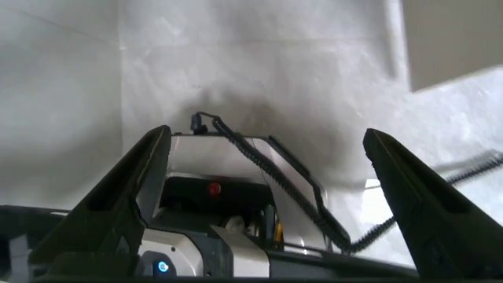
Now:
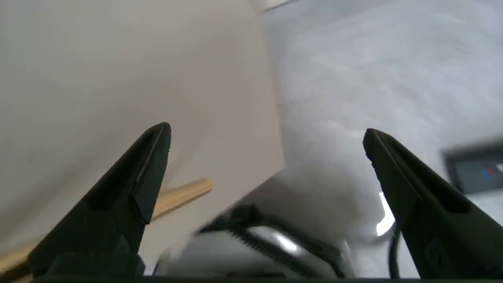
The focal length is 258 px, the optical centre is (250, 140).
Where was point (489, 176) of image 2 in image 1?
out of view
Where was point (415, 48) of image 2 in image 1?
out of view
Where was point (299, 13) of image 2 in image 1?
out of view
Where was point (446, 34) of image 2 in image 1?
out of view
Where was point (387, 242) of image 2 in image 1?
hidden
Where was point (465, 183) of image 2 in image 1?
out of view
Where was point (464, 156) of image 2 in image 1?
out of view
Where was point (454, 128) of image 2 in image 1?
out of view
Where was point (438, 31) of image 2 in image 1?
out of view
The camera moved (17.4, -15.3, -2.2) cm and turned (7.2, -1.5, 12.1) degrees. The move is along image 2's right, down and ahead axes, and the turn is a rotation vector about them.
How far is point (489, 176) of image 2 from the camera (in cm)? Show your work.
In image 1: out of view, so can't triangulate
Depth ≈ 59.3 cm
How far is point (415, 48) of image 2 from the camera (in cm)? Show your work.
In image 1: out of view, so can't triangulate
Depth ≈ 64.7 cm
